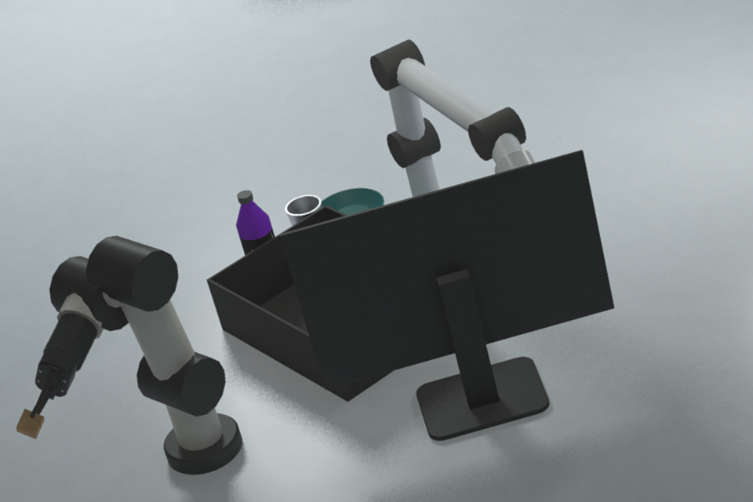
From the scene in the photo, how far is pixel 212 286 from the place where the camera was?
165.01 inches

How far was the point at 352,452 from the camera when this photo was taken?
384.4 centimetres

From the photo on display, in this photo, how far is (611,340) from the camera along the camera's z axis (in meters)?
3.95

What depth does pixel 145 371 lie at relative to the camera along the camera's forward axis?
3840 mm

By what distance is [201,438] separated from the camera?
152.64 inches

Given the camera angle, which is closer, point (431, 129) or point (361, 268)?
point (361, 268)

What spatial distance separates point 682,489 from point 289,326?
32.69 inches

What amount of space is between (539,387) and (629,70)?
1120 mm

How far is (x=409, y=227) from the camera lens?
3.67 metres

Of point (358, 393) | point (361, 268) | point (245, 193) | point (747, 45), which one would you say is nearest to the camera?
point (361, 268)

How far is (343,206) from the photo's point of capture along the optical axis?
14.875 feet

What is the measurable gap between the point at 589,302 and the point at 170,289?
2.387 ft

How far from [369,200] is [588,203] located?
0.90 meters

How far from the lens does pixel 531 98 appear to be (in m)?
4.75

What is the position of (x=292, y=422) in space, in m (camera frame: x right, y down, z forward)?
(-0.152, 0.310, 3.957)

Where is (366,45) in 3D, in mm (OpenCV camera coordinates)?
(-23, -483, 5130)

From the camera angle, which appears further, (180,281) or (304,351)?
(180,281)
